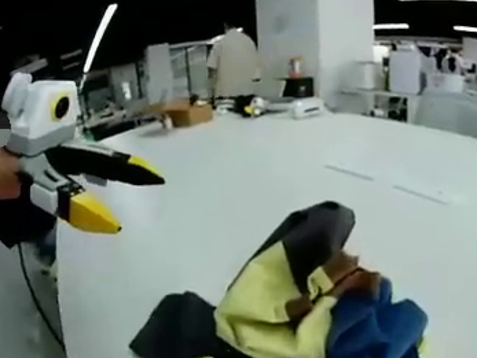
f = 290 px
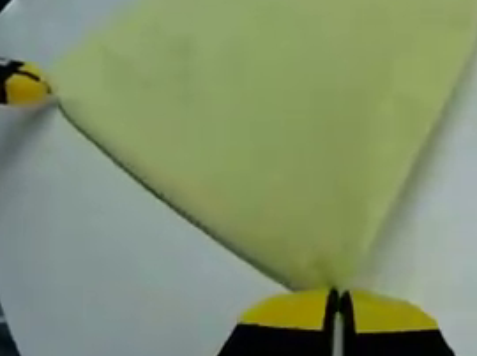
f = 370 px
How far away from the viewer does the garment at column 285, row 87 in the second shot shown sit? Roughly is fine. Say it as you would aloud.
one hundred ninety-four millimetres
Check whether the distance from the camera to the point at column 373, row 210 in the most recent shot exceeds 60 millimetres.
yes
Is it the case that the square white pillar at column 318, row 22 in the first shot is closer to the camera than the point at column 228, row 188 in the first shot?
no
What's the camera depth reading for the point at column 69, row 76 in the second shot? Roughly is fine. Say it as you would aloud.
three hundred seventy-eight millimetres
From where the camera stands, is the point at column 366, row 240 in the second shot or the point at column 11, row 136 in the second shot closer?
the point at column 366, row 240 in the second shot
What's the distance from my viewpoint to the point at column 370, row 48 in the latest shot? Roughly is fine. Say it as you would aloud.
one hundred seventy-seven millimetres
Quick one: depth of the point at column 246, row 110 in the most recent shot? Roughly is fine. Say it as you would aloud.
two hundred one millimetres
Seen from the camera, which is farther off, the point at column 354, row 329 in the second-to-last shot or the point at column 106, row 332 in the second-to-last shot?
the point at column 106, row 332 in the second-to-last shot
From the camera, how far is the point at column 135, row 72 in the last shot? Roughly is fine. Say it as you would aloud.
two hundred ninety-five millimetres
